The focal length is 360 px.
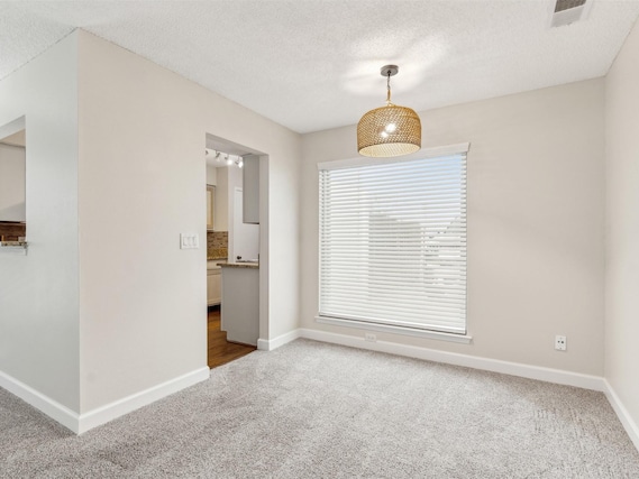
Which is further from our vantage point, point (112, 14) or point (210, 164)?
point (210, 164)

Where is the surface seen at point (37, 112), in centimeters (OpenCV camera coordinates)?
(-200, -90, 251)

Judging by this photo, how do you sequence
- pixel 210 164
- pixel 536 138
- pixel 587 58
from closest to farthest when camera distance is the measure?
pixel 587 58
pixel 536 138
pixel 210 164

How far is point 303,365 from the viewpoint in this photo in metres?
3.46

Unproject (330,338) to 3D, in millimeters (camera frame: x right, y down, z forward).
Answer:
(124, 1141, 4216)

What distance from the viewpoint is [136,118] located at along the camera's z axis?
2547 mm

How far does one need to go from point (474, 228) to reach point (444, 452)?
2039 millimetres

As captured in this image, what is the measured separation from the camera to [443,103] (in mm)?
3524

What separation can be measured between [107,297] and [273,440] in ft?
4.59

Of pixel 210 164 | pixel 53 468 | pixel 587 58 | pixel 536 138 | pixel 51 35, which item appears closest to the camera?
pixel 53 468

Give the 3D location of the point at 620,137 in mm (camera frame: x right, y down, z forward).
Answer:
(2061, -702, 2584)

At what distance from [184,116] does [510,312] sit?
129 inches

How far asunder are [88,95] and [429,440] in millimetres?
3008

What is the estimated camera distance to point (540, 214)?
3183mm

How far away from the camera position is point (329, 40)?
2420 millimetres

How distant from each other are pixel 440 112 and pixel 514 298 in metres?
1.88

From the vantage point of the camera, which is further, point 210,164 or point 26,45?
point 210,164

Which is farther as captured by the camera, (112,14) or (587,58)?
(587,58)

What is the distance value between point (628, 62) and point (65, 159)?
367cm

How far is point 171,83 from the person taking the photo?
2.81 m

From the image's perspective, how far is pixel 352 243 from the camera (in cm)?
417

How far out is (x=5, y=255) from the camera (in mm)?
2812

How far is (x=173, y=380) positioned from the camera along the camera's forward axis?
2797 millimetres
